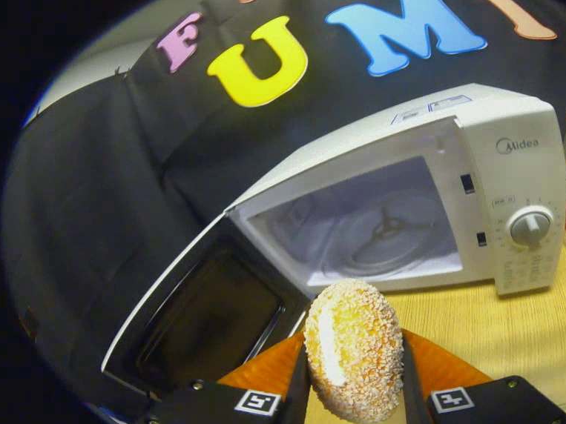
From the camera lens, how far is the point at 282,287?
14.87 inches

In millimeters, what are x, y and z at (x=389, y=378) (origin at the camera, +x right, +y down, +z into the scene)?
(46, 94, 82)

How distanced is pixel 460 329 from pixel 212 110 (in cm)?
92.3

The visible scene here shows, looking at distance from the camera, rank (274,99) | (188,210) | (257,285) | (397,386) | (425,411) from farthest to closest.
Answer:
(188,210) → (274,99) → (257,285) → (397,386) → (425,411)

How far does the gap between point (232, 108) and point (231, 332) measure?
0.723m

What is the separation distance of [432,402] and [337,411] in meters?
0.064

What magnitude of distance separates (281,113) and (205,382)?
734 millimetres

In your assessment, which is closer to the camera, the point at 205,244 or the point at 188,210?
the point at 205,244

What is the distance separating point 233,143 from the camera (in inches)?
30.73

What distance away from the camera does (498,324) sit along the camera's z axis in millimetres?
159

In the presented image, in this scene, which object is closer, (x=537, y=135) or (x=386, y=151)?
(x=537, y=135)

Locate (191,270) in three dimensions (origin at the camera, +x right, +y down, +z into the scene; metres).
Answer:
(-0.133, 0.086, 0.308)

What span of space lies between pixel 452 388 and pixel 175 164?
1.000 metres

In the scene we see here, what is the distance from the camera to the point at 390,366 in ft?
0.281

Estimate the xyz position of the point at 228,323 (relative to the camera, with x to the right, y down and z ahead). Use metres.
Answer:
(-0.093, 0.180, 0.315)

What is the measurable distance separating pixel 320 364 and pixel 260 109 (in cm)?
75.8

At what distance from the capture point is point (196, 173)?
2.819 feet

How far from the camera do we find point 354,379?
0.083 m

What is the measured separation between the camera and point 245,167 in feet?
2.647

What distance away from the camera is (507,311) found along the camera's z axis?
162 mm

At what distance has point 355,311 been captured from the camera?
111 millimetres

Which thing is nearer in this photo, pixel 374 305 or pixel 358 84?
pixel 374 305

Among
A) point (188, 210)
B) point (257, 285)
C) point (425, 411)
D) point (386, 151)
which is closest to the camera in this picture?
point (425, 411)
